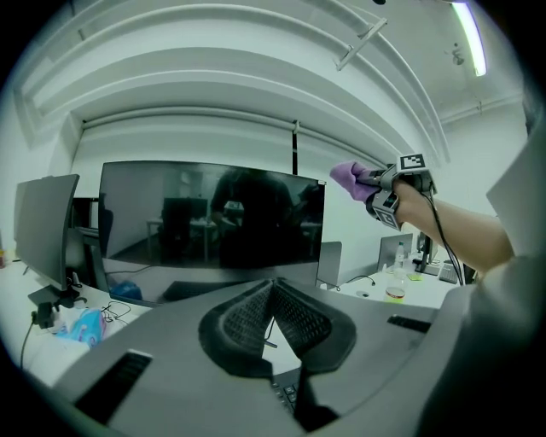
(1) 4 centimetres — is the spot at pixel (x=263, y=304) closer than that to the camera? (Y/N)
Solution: N
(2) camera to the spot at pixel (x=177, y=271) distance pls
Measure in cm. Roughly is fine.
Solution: I'd say 25 centimetres.
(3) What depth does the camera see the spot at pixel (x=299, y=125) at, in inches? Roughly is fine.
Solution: About 33 inches.
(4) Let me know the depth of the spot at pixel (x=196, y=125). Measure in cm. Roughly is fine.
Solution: Roughly 65 centimetres from the viewpoint.
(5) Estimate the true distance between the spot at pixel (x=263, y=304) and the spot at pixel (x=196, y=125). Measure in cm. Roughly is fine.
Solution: Estimated: 99 centimetres.
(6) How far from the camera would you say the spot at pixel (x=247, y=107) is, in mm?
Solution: Approximately 699 millimetres.
